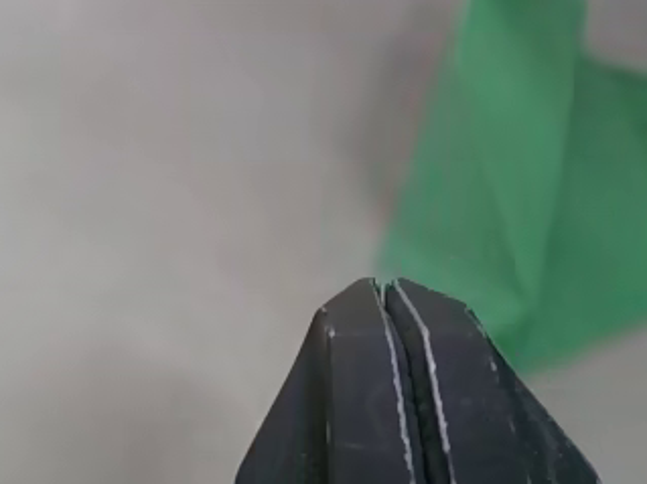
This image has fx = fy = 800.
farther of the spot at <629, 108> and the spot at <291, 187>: spot at <629, 108>
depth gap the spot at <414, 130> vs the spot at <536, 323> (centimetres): 3.2
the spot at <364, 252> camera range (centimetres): 18.7
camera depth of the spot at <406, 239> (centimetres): 19.0
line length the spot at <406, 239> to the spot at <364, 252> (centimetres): 1.1
